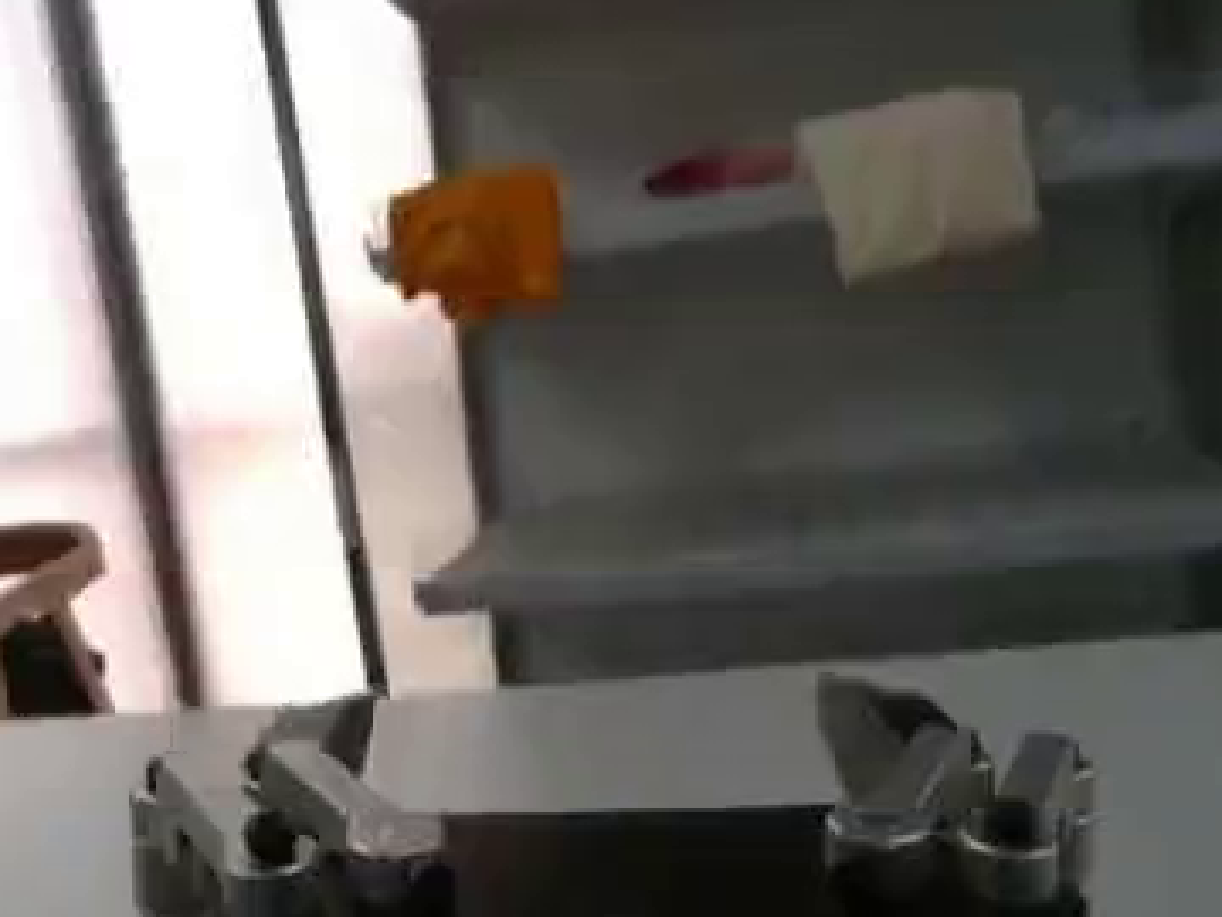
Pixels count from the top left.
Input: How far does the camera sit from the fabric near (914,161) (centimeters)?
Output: about 106.1 centimeters
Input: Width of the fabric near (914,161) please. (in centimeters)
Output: about 18.8 centimeters
